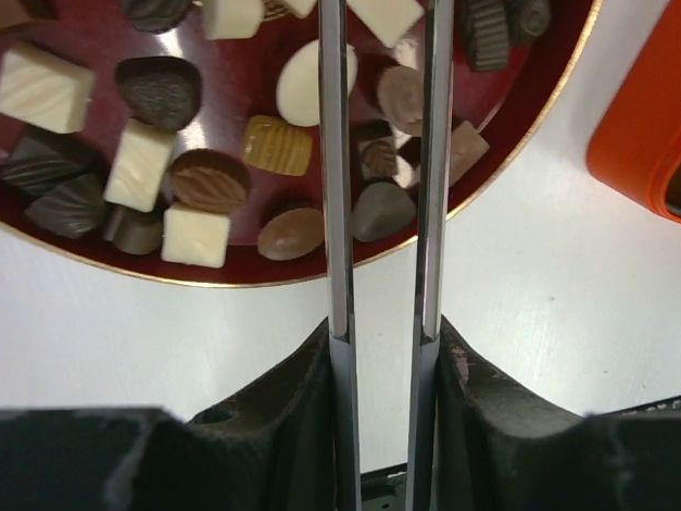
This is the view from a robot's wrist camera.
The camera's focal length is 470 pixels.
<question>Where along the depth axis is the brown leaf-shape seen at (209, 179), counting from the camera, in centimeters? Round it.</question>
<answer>Looks like 21cm.</answer>
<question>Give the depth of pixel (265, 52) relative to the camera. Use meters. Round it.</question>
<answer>Close to 0.21m.</answer>
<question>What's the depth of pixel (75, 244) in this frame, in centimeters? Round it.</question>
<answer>Its depth is about 21cm.</answer>
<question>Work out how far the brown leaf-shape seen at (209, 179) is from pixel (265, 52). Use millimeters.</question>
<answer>60mm</answer>
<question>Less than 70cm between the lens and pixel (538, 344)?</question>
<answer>yes</answer>
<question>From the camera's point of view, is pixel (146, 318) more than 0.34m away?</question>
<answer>no</answer>
